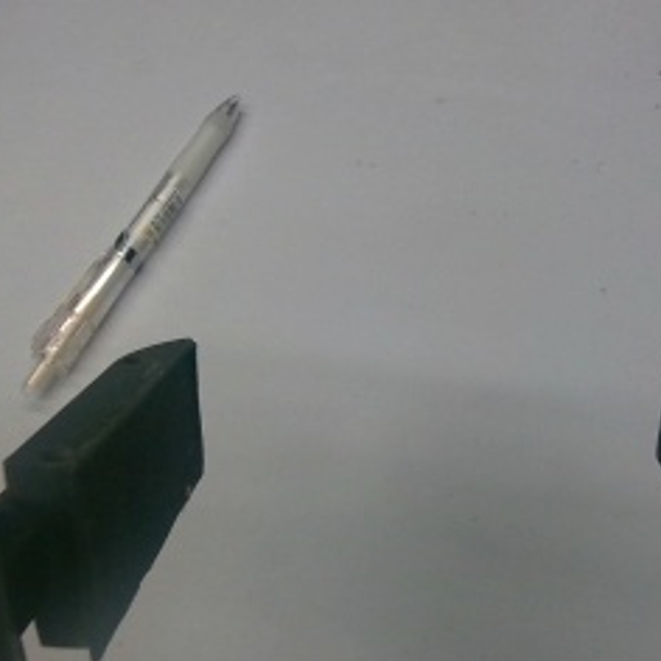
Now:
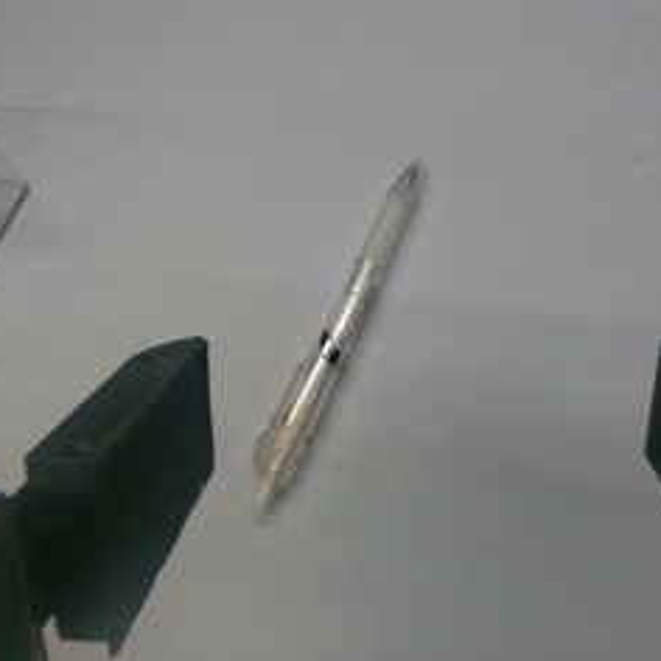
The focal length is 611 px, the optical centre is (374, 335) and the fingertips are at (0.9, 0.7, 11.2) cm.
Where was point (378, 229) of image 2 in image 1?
[190, 149]
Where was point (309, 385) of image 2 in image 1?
[101, 280]
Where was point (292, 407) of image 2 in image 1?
[81, 298]
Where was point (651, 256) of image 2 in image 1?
[443, 179]
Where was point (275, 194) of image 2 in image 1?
[97, 123]
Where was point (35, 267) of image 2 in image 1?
out of view
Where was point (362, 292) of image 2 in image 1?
[165, 201]
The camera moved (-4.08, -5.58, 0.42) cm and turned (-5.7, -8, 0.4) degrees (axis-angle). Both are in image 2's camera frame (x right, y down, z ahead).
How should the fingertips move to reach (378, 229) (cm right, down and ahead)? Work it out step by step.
Match in image 1: (190, 149)
Lens distortion: small
Without the rotation = (190, 149) rotated by (5.7, 8, -0.4) degrees = (274, 88)
Shift in y = 88 - 229 = -141 px
Pixels from centre = 88 - 335 = -247 px
Depth = (focal length * move down - pixels from centre * move ahead) / shift = (611 * (-5.58) - (-247) * 0.42) / (-141) = (-3409.38 - (-103.74)) / (-141) = -3305.64 / (-141) = 23.4 cm
Right of the camera = (x - centre x) * depth / focal length = (378 - 374) * 23.4 / 611 = 0.2 cm
Down from the camera = (y - centre y) * depth / focal length = (229 - 335) * 23.4 / 611 = -4.1 cm
From the fingertips = (right, down, depth) - fingertips = (0.2, -4.1, 23.4) - (0.9, 0.7, 11.2) = (-0.7, -4.8, 12.2) cm
Between the fingers? no
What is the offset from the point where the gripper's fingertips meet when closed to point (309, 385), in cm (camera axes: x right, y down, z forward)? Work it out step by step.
Match in image 1: (101, 280)
Lens distortion: small
Without the rotation = (101, 280) rotated by (5.7, 8, -0.4) degrees = (195, 224)
Shift in y = 224 - 385 = -161 px
Pixels from centre = 224 - 335 = -111 px
Depth = (focal length * move down - pixels from centre * move ahead) / shift = (611 * (-5.58) - (-111) * 0.42) / (-161) = (-3409.38 - (-46.62)) / (-161) = -3362.76 / (-161) = 20.9 cm
Right of the camera = (x - centre x) * depth / focal length = (309 - 374) * 20.9 / 611 = -2.2 cm
Down from the camera = (y - centre y) * depth / focal length = (385 - 335) * 20.9 / 611 = 1.7 cm
From the fingertips = (right, down, depth) - fingertips = (-2.2, 1.7, 20.9) - (0.9, 0.7, 11.2) = (-3.1, 1.0, 9.7) cm
Between the fingers? no
